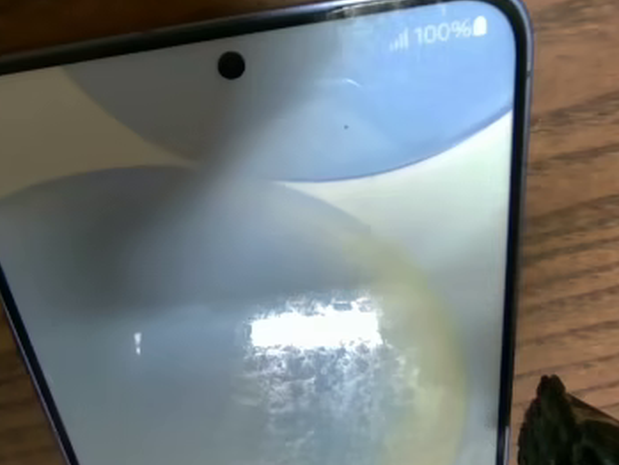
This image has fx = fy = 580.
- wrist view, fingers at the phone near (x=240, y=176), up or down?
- up
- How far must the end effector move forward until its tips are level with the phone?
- 0.8 centimeters
